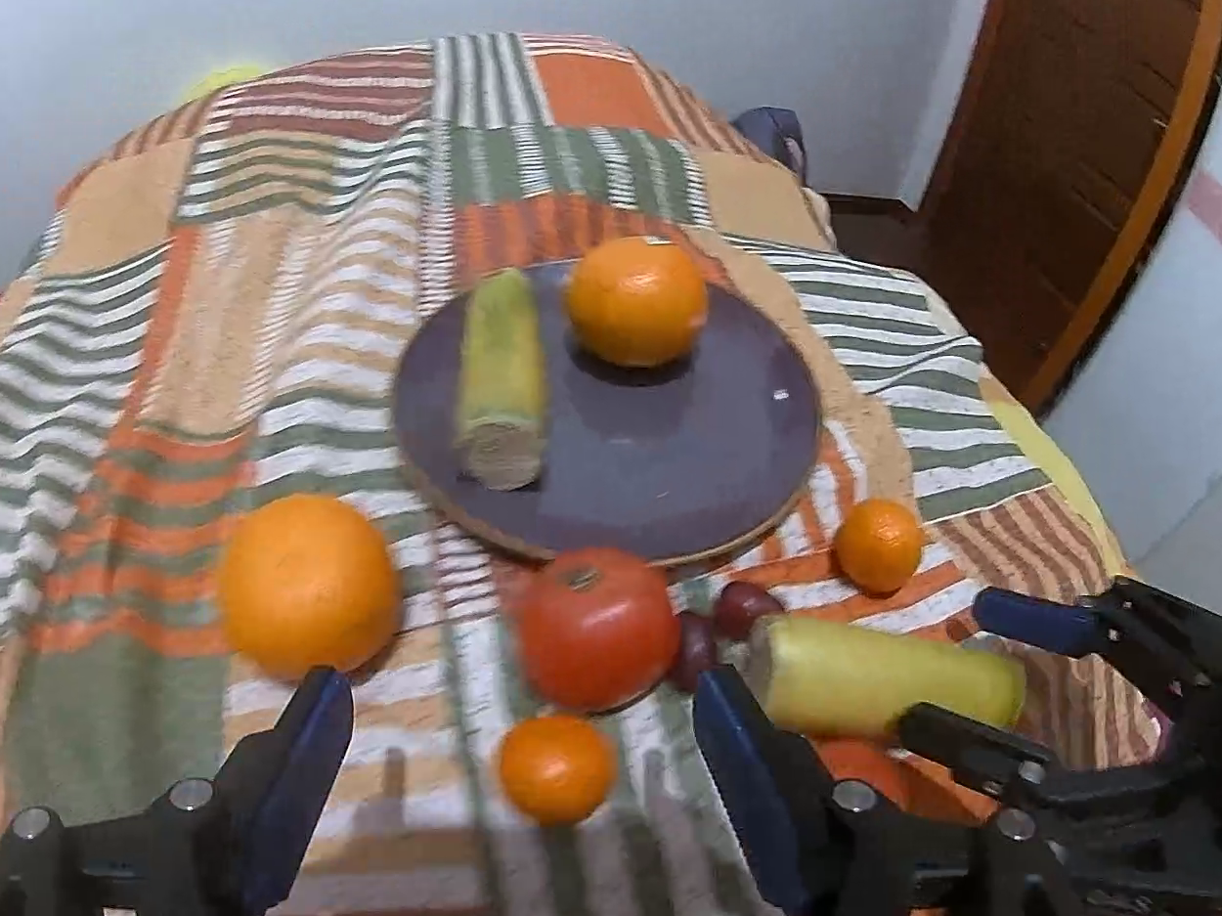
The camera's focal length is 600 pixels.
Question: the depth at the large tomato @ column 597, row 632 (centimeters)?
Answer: 16.6 centimeters

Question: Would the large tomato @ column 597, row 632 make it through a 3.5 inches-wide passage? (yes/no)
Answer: yes

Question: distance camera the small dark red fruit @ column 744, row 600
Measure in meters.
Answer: 0.193 meters

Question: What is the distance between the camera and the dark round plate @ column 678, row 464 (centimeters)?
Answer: 24.8 centimeters

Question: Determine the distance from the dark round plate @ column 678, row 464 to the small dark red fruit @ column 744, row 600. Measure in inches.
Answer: 3.0 inches

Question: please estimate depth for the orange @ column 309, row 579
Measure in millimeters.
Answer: 173 millimeters

